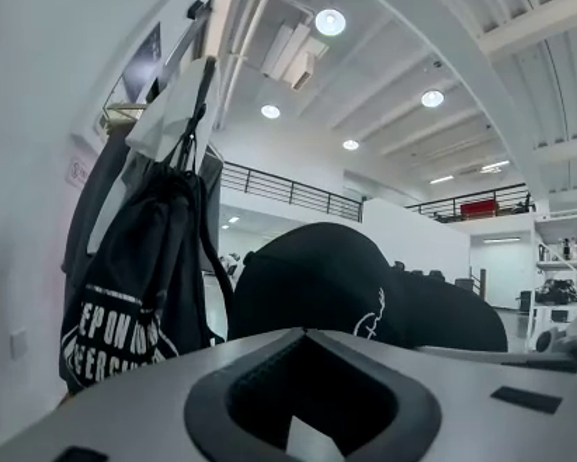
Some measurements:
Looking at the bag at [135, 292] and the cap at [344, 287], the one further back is the bag.
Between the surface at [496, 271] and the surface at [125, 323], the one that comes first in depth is the surface at [125, 323].
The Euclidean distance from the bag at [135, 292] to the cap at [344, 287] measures 24.4 cm.
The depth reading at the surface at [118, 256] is 24.6 cm.
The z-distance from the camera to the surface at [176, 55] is 197.6 cm.
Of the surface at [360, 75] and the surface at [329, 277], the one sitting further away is the surface at [360, 75].
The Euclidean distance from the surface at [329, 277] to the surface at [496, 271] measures 783.7 cm.
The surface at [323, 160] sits 711.1 cm from the camera.
